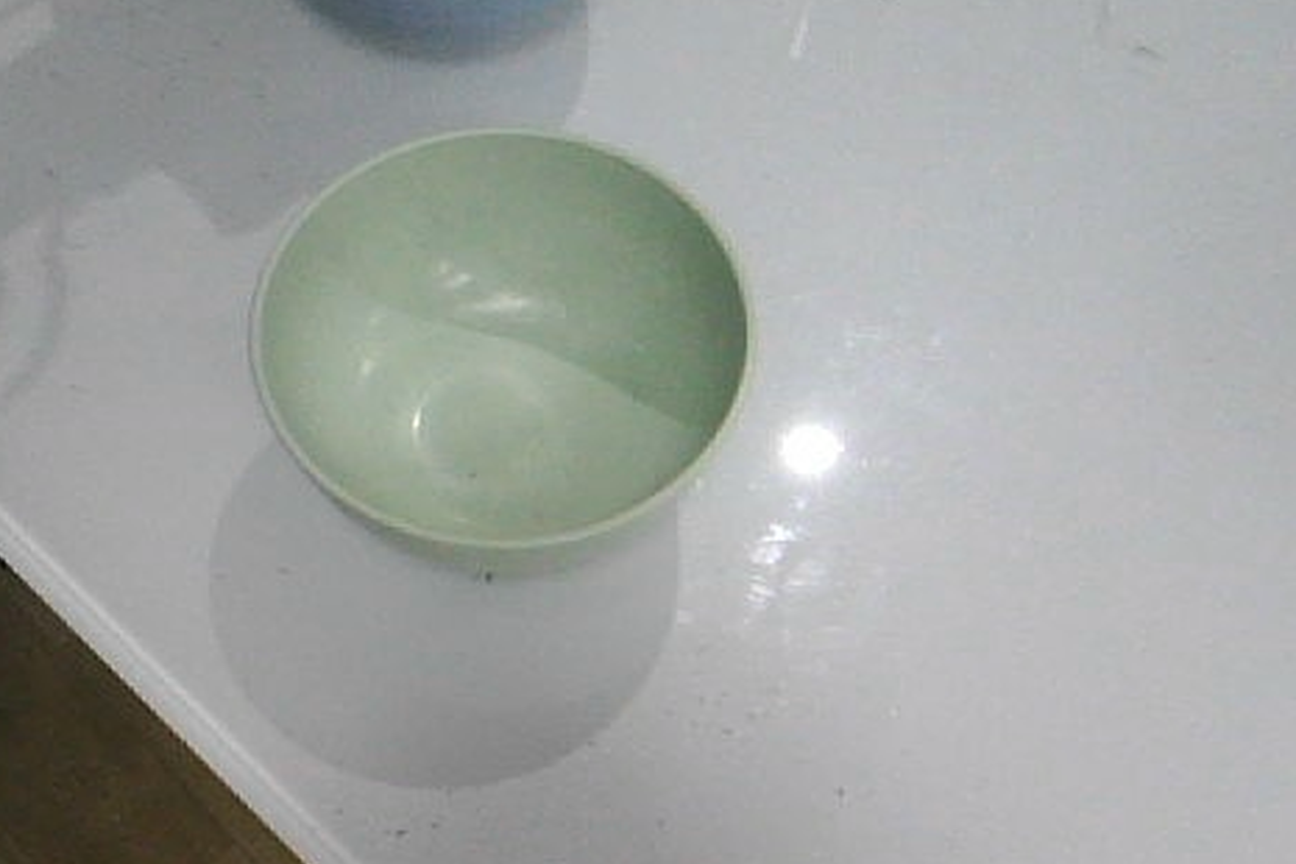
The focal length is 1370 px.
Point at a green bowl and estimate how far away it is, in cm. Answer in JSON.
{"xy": [503, 319], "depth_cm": 43.5}
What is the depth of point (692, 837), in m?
0.37
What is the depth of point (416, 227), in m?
0.41
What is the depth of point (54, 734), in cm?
114.1
